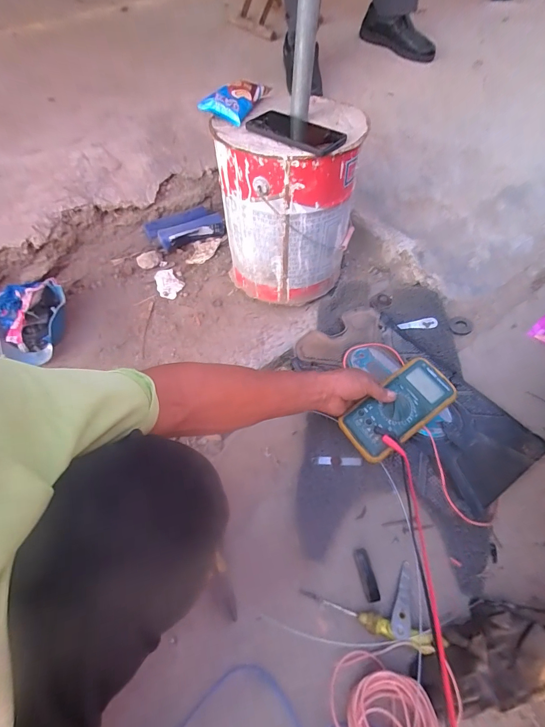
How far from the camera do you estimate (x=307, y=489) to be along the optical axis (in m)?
0.59

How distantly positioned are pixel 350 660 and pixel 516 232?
1.01 metres

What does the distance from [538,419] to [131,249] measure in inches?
42.20

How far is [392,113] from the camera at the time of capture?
104.9cm

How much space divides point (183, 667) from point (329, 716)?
0.672ft

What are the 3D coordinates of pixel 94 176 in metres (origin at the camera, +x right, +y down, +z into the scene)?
(-0.485, -0.512, 0.949)

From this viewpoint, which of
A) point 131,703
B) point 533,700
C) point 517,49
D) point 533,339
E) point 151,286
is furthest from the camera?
point 517,49

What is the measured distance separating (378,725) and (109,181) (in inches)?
49.83

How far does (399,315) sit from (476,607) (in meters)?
0.56

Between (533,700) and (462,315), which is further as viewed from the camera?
(462,315)

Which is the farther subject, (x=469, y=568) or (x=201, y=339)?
(x=201, y=339)

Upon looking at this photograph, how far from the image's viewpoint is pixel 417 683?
433mm

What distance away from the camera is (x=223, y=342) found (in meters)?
0.82

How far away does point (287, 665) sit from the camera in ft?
1.58

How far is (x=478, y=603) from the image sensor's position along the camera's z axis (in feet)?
1.61

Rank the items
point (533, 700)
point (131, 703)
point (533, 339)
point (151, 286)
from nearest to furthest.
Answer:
point (533, 700), point (131, 703), point (533, 339), point (151, 286)

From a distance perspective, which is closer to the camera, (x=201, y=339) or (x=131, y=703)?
(x=131, y=703)

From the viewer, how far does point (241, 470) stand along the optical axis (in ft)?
2.15

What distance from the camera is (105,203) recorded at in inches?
38.16

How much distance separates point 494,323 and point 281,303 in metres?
0.49

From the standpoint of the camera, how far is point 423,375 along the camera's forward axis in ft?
1.93

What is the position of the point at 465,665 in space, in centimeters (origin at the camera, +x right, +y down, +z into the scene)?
(24.0, 37.5, 43.9)

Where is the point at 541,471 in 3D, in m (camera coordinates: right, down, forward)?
(0.462, 0.185, 0.598)
